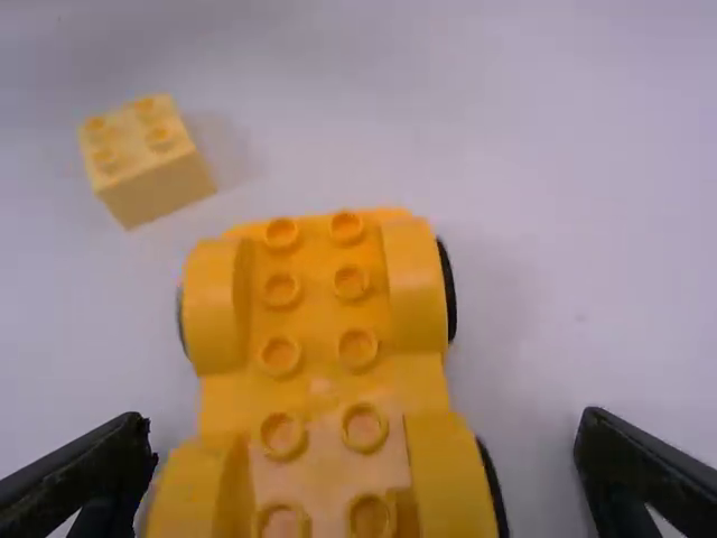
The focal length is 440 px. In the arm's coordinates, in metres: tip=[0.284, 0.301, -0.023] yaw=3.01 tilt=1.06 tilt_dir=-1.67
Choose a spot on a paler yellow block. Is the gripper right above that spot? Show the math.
Paler yellow block: pixel (146, 167)
Spot straight below the gripper: (363, 435)
Gap right in the image ≈ -0.067 m
Gap up in the image ≈ 0.081 m
Image right, in the arm's axes = (cos(yaw), sin(yaw)) = (cos(3.01), sin(3.01)) = (-0.991, 0.131)
Image up, in the arm's axes = (-sin(yaw), cos(yaw)) = (-0.131, -0.991)
Move = gap right × image right + gap up × image up = -0.067 × (-0.991, 0.131) + 0.081 × (-0.131, -0.991) = (0.056, -0.089) m
Goal = tip + move = (0.284, 0.301) + (0.056, -0.089) = (0.340, 0.212) m
Distance to move = √(0.056² + (-0.089)²) = 0.105 m
Lined up (within 0.02 m)? 0.105 ≥ 0.02, so no
